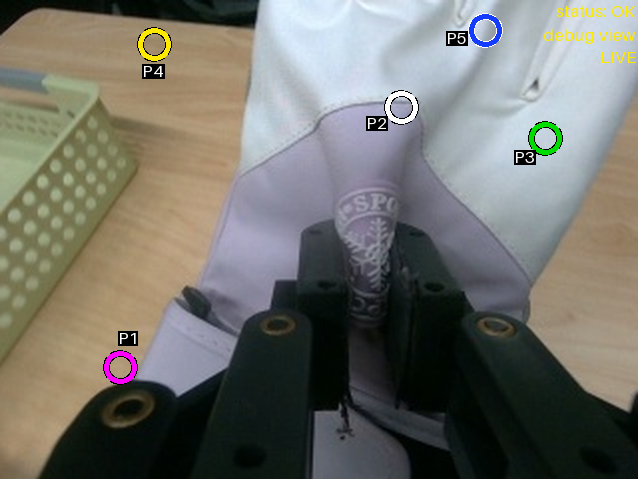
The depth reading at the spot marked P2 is 8.3 centimetres.
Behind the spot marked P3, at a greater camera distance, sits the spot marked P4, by 39.9 centimetres.
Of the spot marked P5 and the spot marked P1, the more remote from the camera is the spot marked P1.
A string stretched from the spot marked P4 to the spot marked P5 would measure 49.2 centimetres.
